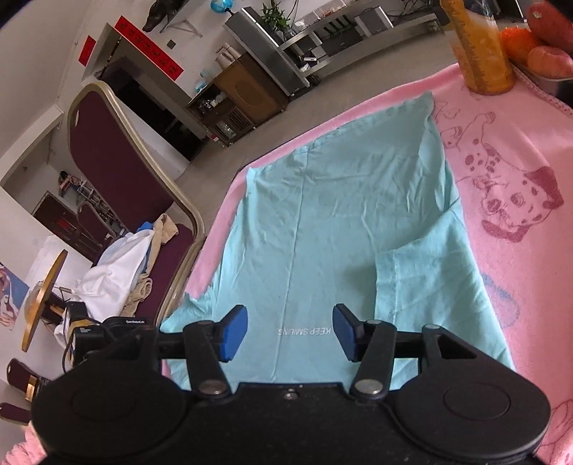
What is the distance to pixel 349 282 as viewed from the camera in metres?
0.26

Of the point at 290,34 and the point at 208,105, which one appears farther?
the point at 208,105

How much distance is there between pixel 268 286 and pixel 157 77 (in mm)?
3251

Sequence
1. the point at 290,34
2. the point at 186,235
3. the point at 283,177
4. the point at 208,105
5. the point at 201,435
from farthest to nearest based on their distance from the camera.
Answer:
the point at 208,105, the point at 290,34, the point at 186,235, the point at 283,177, the point at 201,435

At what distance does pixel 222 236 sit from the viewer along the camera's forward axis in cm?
51.4

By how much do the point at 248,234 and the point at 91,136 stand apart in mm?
571

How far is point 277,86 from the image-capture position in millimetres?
2085

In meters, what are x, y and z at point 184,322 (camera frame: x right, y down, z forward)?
(-0.179, 0.128, 0.408)

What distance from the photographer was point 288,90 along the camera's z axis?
210.2 cm

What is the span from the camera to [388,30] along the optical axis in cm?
141.0

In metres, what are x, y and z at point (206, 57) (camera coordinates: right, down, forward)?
(-0.843, -1.868, 2.046)

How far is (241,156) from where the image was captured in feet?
6.90

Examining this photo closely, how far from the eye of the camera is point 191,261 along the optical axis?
54.8cm

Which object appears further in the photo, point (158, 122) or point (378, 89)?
point (158, 122)

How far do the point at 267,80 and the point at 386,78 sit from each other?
3.666 ft

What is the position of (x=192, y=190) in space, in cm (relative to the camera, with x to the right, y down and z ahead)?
(-103.6, -58.4, 259.7)

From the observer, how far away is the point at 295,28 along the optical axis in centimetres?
166.8

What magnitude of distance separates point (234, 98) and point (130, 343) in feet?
8.07

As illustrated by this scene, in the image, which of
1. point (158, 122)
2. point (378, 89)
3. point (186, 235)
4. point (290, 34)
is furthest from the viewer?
point (158, 122)

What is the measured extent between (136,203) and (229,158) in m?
1.78

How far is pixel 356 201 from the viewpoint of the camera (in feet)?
1.06

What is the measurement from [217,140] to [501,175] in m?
2.74

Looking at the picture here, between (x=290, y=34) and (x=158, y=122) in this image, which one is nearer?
(x=290, y=34)
